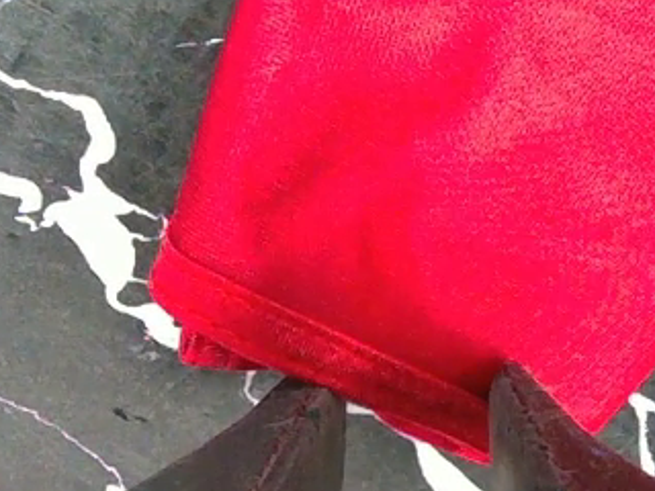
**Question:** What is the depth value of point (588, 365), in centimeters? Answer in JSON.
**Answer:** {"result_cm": 14.2}

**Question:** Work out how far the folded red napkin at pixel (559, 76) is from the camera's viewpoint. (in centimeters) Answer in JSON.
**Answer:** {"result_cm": 12.7}

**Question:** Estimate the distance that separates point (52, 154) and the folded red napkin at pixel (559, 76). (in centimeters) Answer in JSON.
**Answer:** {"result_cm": 7.5}

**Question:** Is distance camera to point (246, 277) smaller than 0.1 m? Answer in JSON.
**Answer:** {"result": false}

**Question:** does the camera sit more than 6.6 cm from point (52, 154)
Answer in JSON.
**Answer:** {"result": true}

